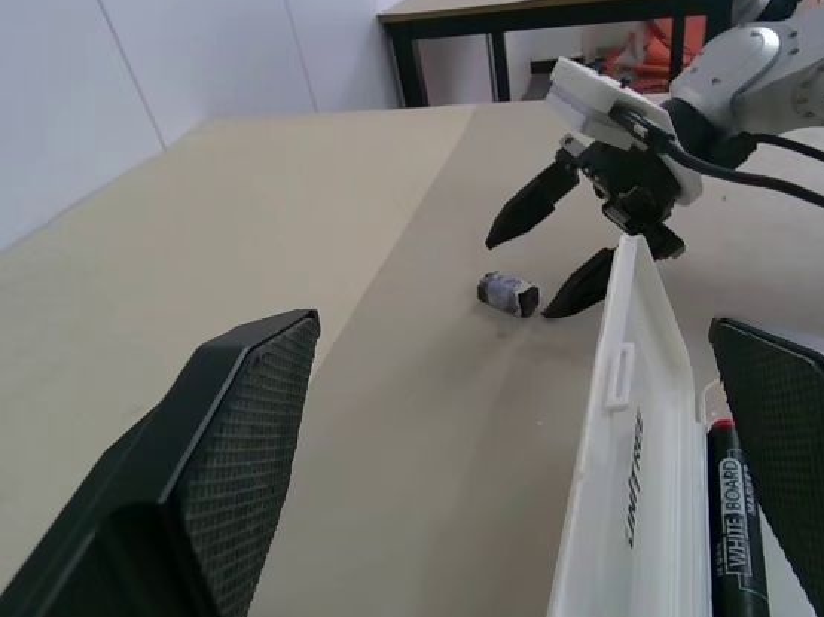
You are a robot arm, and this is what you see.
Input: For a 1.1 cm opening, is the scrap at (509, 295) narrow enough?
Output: Nope
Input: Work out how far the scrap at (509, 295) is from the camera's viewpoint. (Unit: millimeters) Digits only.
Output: 354
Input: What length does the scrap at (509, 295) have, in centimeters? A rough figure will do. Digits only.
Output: 4
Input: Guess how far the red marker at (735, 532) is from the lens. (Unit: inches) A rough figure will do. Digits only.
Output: 8
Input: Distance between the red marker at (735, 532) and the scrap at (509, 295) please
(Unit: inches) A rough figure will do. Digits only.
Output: 7
